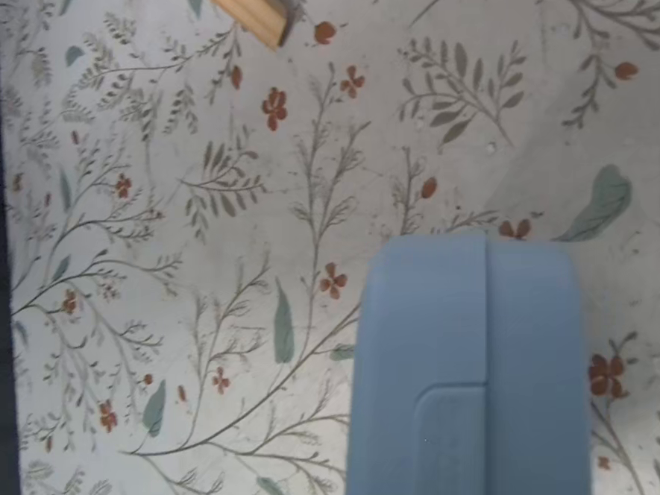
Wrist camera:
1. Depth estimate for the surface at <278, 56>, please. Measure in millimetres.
234 millimetres.
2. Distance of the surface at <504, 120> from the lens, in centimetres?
15.7 centimetres.
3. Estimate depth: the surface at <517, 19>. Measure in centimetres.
The camera is 15.5 centimetres from the surface at <517, 19>.
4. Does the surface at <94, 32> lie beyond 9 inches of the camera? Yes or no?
yes
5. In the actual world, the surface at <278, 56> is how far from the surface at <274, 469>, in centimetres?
~16.9 centimetres
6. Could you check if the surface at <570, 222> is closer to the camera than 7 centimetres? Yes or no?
no
